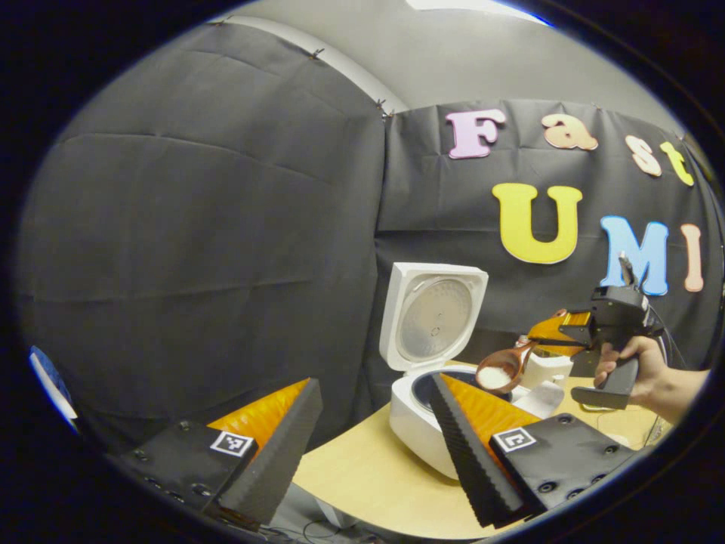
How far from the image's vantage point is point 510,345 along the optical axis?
2.425 ft

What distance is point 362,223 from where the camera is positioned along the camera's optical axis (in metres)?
1.021

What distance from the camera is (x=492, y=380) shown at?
11.30 inches

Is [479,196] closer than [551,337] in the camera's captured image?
No

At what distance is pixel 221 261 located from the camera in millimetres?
549

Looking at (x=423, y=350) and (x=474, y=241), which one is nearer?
(x=423, y=350)

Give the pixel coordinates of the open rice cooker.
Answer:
(424, 392)

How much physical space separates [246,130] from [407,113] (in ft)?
3.338

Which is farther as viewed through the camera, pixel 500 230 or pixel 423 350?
pixel 500 230

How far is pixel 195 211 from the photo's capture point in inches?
18.46

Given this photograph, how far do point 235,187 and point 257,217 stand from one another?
122 millimetres

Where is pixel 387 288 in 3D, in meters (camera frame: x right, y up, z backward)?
(0.107, -0.081, -1.044)

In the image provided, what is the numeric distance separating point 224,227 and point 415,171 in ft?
2.898

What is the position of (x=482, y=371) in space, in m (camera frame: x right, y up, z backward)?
(0.182, -0.173, -0.307)

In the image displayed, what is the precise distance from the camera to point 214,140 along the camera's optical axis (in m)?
0.459

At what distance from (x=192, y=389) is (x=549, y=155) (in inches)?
59.74

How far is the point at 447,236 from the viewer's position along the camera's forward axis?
0.903 meters

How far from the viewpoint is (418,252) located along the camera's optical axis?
0.968 metres
